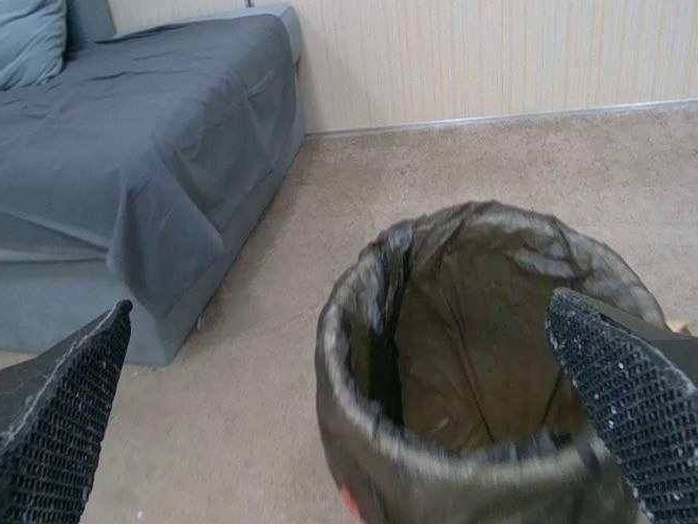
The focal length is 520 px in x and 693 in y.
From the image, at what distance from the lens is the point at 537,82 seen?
51.23 inches

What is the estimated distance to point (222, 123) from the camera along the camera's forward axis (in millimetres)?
907

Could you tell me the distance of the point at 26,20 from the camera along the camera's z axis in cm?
112.9

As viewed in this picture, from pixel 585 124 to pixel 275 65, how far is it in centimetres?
72.2

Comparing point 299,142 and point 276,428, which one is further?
point 299,142

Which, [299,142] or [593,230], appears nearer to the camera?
[593,230]

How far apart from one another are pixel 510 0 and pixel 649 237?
53.1cm

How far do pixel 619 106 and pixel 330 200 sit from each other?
70.6cm

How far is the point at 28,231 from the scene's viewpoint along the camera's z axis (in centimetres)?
74.4

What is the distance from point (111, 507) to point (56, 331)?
0.364 meters

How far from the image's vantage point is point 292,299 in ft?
3.091

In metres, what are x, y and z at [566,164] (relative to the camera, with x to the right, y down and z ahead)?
(0.455, -0.154, 1.146)

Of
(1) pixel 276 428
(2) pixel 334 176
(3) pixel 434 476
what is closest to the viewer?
(3) pixel 434 476

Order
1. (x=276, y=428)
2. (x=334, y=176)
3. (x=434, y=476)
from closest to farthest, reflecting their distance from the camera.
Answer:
(x=434, y=476), (x=276, y=428), (x=334, y=176)

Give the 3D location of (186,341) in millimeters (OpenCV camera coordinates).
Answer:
(-285, 104, 880)

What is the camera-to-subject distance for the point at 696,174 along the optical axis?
3.414 feet

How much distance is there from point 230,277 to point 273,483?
0.424 m

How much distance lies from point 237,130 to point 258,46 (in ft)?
0.679

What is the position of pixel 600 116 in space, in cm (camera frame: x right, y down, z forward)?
(57.9, -25.3, 126.9)

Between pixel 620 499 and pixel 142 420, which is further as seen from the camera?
pixel 142 420

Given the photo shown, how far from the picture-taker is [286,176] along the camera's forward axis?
1299mm

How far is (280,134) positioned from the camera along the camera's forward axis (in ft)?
3.777

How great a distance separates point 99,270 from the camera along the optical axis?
78.2cm
